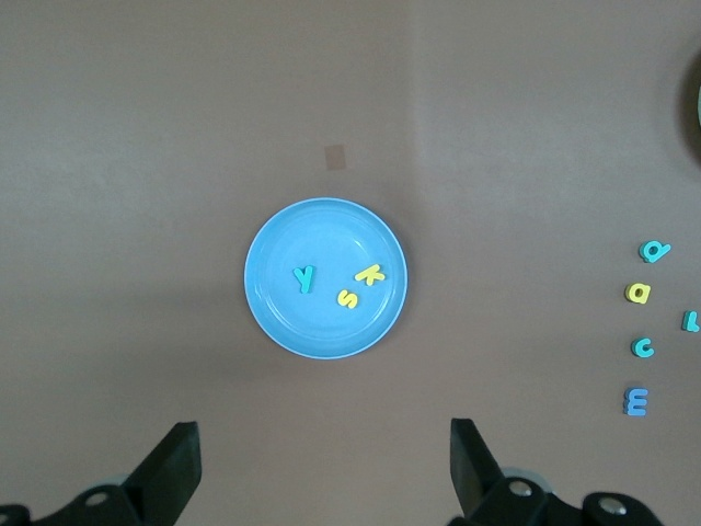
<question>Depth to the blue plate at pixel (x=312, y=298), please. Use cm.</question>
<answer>53.4</answer>
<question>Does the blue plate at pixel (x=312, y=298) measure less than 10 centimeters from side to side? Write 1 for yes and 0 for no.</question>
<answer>0</answer>
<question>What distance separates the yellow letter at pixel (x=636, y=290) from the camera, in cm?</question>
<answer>53.5</answer>
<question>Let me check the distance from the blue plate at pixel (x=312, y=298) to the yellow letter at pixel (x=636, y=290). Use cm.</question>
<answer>41.1</answer>
